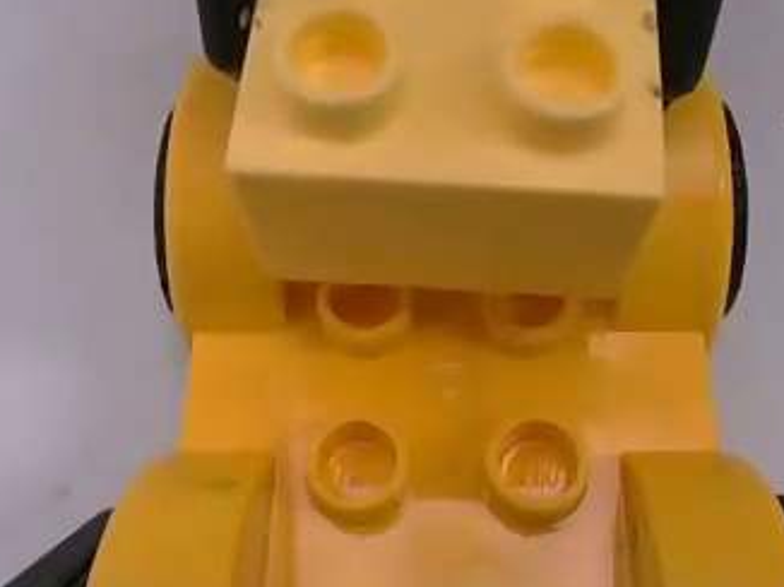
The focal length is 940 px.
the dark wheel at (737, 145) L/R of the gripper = right
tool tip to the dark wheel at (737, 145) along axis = 1 inch
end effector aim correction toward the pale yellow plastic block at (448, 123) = left by 0 inches and up by 2 inches
